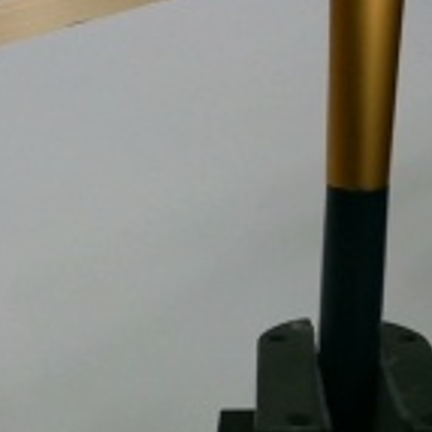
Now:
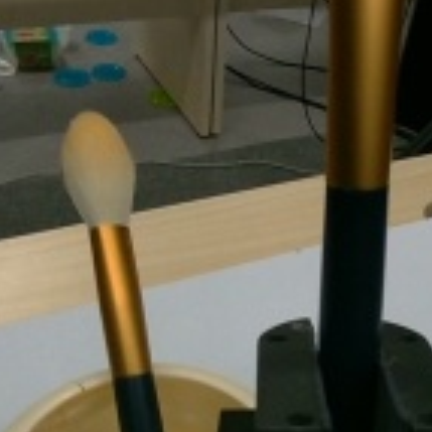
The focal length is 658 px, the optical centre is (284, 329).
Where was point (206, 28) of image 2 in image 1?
out of view
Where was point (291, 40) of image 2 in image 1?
out of view
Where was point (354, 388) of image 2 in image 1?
on the gripper
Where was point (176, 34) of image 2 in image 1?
out of view
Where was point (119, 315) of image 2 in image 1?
out of view
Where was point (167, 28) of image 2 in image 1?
out of view
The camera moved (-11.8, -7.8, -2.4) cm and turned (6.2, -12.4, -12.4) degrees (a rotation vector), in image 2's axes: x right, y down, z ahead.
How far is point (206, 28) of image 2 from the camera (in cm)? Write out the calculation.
Match in image 1: out of view, so can't triangulate
Estimated depth ≈ 157.6 cm
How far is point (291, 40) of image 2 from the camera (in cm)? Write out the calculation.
Match in image 1: out of view, so can't triangulate
Estimated depth ≈ 227.9 cm
